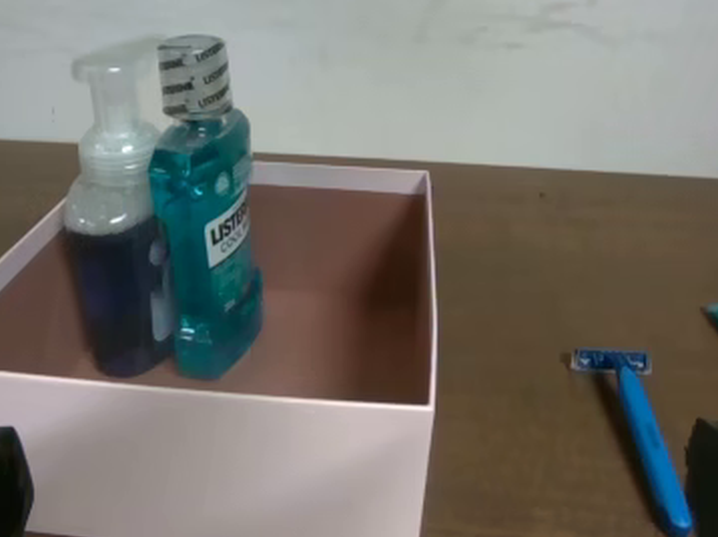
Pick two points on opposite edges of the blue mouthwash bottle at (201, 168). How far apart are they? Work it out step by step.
Actual span: about 17.9 cm
Edges: (191, 36), (218, 377)
Span in the image = sqrt((218 - 191)^2 + (377 - 36)^2) = 342 px
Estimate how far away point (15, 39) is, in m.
0.61
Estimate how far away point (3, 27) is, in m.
0.61
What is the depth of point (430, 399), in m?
0.22
